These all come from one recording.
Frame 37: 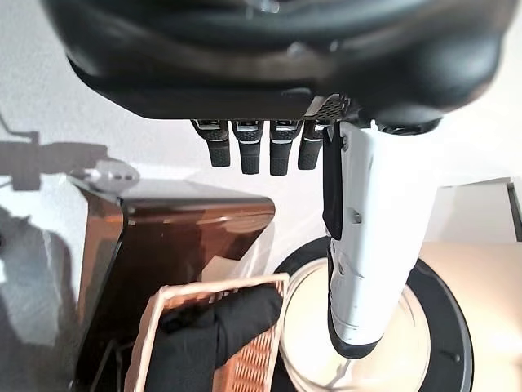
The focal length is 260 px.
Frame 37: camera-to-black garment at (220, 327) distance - 34.9cm
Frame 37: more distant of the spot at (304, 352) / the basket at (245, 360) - The spot at (304, 352)
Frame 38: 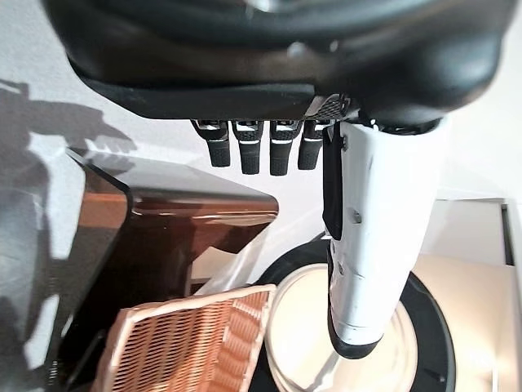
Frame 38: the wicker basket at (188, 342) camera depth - 40.2cm
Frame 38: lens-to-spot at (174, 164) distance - 67.7cm
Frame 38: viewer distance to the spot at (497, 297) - 87.2cm
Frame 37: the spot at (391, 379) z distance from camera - 42.4cm
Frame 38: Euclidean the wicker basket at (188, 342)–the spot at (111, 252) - 18.6cm
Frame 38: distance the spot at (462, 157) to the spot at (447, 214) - 36.7cm
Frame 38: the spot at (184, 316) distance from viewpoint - 38.5cm
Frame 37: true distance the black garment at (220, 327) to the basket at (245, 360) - 17.9cm
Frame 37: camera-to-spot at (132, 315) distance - 46.3cm
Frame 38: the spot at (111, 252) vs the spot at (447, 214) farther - The spot at (447, 214)
